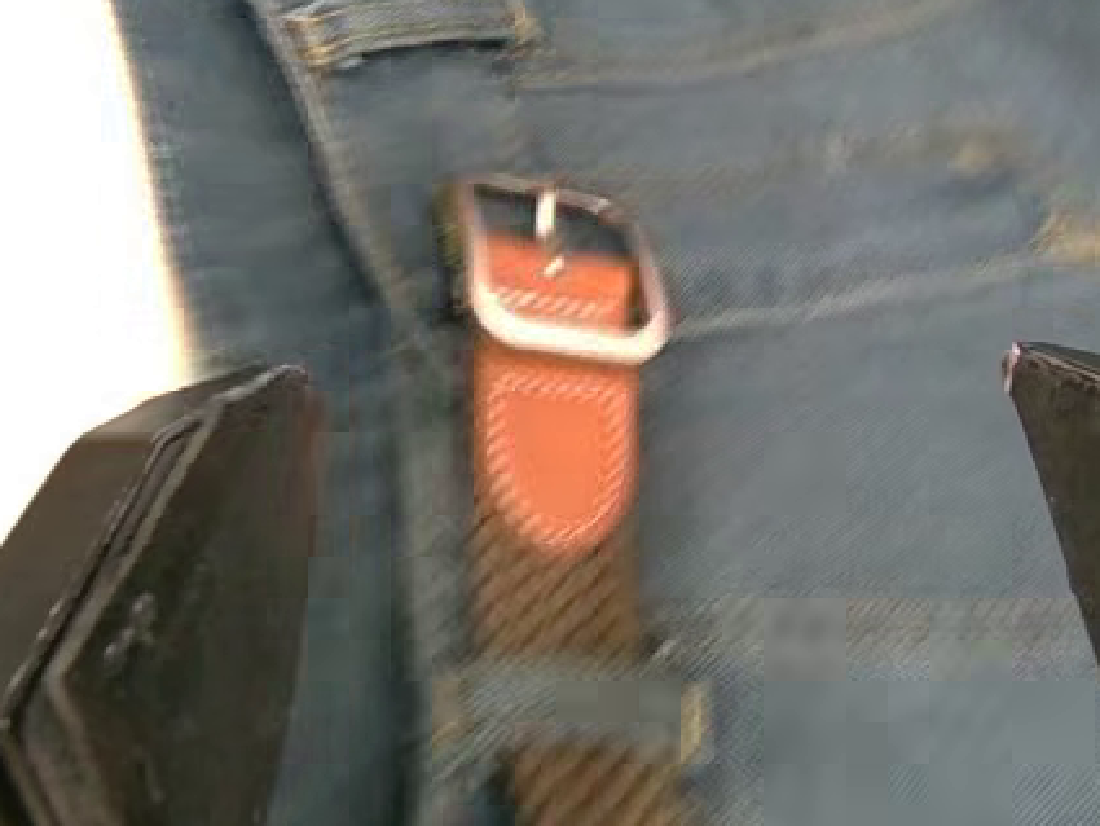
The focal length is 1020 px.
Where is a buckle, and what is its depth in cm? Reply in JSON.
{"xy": [601, 345], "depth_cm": 18.2}
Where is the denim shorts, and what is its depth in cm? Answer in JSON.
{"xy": [969, 50], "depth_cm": 26.9}
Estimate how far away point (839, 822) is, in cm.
17.3
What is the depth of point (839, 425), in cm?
20.7
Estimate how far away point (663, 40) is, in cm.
24.7
